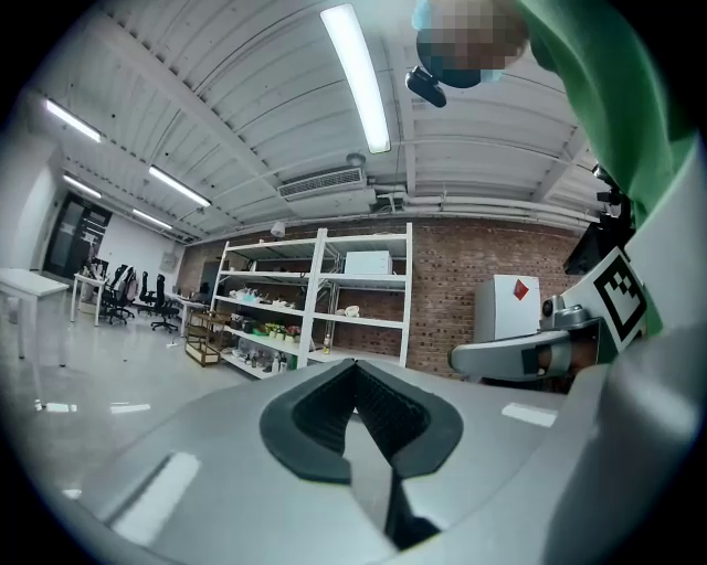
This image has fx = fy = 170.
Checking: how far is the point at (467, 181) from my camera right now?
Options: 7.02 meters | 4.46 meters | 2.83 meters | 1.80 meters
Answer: 1.80 meters
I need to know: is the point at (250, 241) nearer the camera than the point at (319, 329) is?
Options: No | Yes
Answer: No
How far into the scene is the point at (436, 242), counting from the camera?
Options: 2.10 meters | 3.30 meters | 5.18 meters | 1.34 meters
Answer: 2.10 meters
